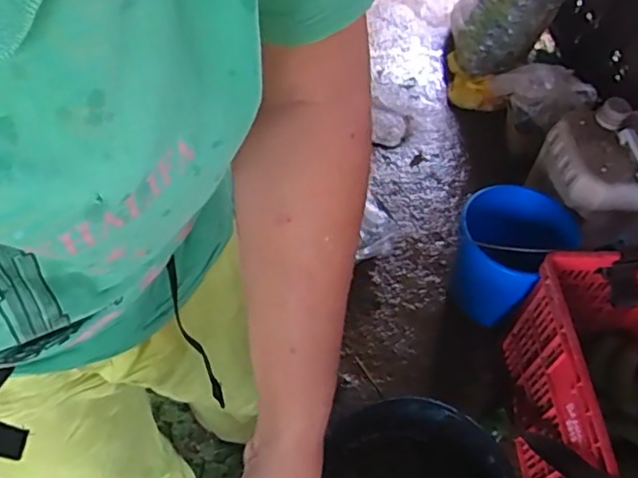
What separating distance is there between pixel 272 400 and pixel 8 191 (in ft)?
0.675

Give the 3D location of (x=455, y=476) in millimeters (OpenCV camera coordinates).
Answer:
(219, 379, 887)

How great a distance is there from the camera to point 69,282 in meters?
0.267

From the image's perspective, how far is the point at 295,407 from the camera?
34.3 cm

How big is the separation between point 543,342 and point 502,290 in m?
0.175

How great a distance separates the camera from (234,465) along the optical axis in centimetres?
112.5

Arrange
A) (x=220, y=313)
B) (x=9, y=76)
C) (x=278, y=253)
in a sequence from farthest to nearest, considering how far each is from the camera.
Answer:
(x=220, y=313)
(x=278, y=253)
(x=9, y=76)

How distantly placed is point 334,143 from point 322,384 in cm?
14.3

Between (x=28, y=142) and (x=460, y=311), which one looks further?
(x=460, y=311)

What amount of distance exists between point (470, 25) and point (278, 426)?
1915mm

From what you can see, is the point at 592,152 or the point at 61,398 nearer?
the point at 61,398

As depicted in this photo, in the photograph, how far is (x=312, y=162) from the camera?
32.3cm

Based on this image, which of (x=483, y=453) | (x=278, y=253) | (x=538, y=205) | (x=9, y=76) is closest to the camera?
(x=9, y=76)

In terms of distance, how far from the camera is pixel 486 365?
129.1 cm

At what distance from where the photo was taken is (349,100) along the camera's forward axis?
0.325 meters

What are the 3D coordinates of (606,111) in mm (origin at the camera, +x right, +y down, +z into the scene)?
(679, -298, 1334)

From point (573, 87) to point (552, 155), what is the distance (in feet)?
1.653

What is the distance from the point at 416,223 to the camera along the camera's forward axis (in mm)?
1577

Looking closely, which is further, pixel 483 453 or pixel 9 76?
pixel 483 453

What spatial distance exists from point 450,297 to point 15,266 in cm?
126.5

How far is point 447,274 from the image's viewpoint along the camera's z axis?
144.6 cm

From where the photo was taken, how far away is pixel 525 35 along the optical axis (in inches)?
73.79

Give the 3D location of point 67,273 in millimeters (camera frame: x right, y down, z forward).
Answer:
(-111, 16, 264)
